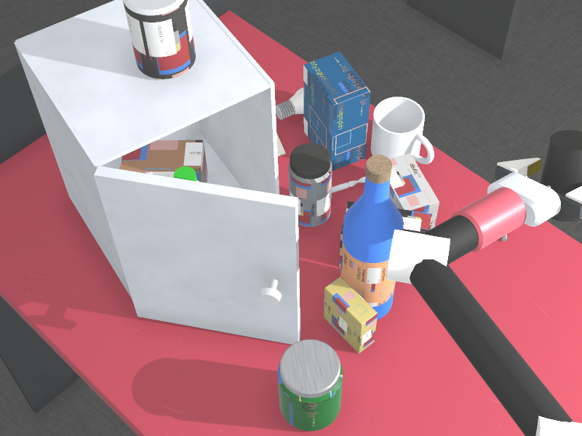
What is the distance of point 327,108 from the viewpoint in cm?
132.4

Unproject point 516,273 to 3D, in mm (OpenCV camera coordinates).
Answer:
(329, 81, 1299)

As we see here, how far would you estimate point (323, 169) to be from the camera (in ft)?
4.110

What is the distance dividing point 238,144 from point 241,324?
0.268 metres

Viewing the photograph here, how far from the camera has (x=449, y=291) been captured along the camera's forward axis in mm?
886

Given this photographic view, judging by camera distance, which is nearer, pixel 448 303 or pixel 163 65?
pixel 448 303

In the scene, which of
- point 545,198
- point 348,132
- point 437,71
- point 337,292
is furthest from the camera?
point 437,71

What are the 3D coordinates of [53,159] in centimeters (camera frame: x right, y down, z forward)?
(-38.4, -9.5, 144.3)

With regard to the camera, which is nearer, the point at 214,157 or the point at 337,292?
the point at 337,292

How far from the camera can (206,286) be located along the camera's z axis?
1.155 meters

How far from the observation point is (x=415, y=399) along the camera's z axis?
1.186 metres

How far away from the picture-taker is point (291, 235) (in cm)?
101.9

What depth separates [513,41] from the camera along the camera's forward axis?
103.99 inches

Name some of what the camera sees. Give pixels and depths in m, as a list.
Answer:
- bottle [371, 237]: 1.100 m
- mug [399, 121]: 1.443 m

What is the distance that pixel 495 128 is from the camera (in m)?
2.438

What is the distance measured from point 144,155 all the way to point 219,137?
12.2 centimetres

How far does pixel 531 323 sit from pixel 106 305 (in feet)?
1.977

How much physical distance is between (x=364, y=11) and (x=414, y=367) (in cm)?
173.3
